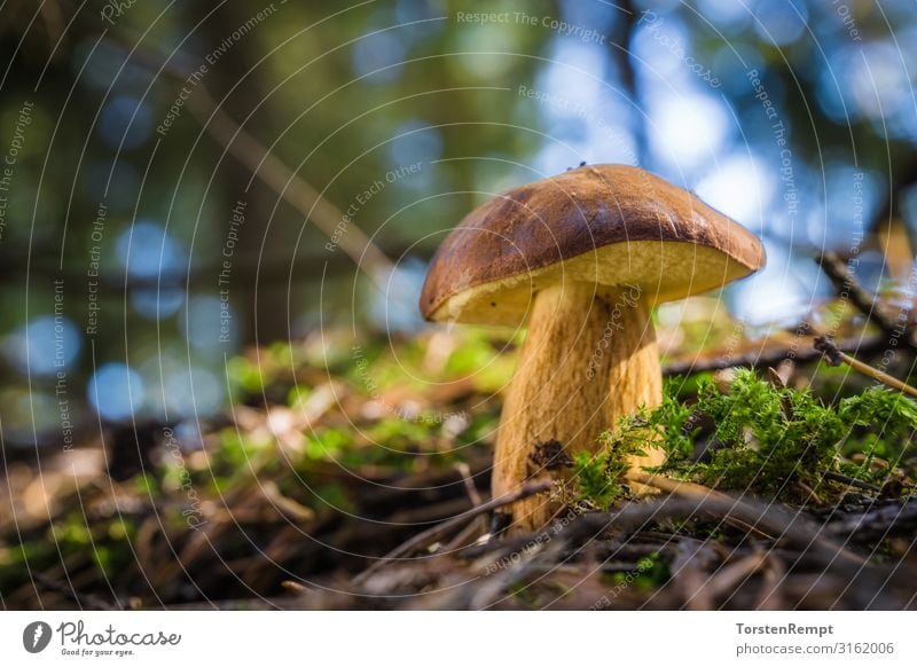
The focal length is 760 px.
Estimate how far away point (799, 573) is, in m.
0.14
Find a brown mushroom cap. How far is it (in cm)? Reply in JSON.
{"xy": [582, 244], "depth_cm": 18.6}
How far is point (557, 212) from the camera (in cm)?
19.3
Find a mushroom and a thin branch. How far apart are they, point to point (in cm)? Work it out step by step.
Mushroom: pixel (579, 306), depth: about 22.3 cm
Thin branch: pixel (452, 526), depth: about 21.1 cm
Offset in the image plane: about 7.2 cm
Depth offset = 22.3 - 21.1 = 1.2 cm
Distance = sqrt(offset in the image plane^2 + depth offset^2) = sqrt(7.2^2 + 1.2^2) = 7.3 cm
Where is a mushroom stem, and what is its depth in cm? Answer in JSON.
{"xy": [571, 387], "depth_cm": 21.8}
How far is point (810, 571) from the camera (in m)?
0.14
